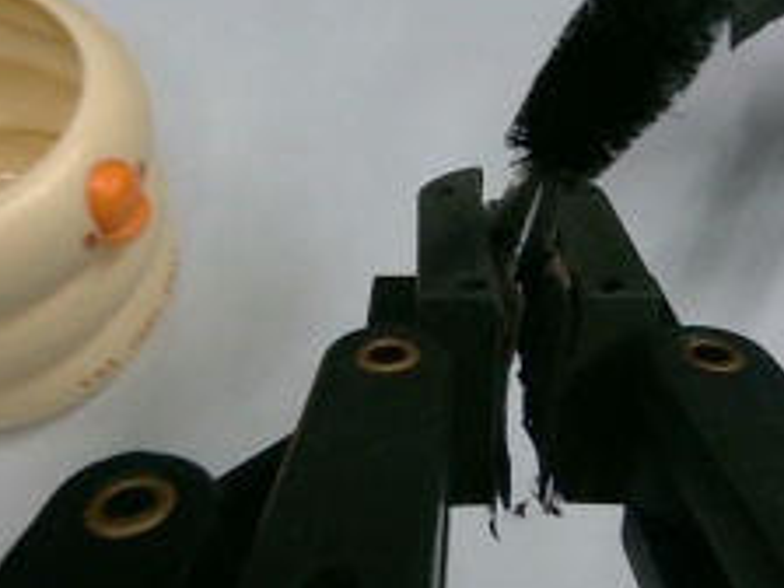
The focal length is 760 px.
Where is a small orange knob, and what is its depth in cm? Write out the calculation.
Location: (117, 190)
Opposite edges: (120, 162), (120, 243)
Size in the image = 243 - 162 = 81 px
True size: about 2.0 cm
Distance = focal length * true size / size in the image = 760 * 2.0 / 81 = 18.8 cm
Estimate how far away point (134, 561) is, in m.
0.05
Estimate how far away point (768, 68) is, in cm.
38.4
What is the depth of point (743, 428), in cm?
6.4
